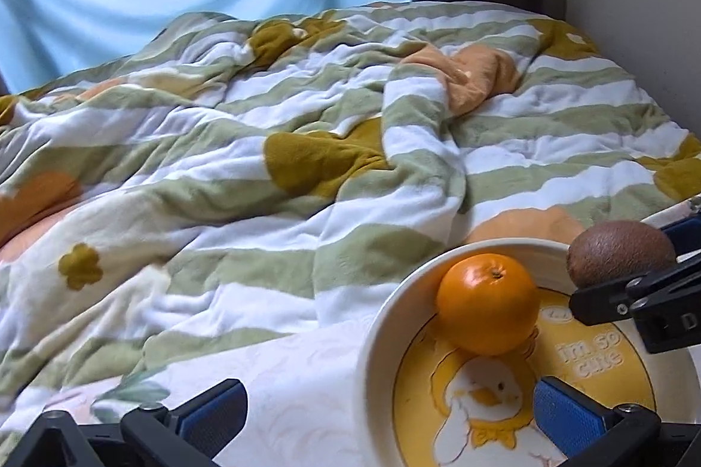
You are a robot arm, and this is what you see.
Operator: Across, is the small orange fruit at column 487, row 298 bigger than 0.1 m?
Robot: no
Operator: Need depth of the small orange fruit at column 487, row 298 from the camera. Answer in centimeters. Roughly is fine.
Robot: 22 cm
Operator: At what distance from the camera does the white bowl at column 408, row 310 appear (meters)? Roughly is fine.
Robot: 0.25 m
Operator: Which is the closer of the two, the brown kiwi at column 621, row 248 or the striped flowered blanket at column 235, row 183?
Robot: the brown kiwi
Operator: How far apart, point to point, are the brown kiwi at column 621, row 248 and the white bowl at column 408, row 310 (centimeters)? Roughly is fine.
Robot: 12 cm
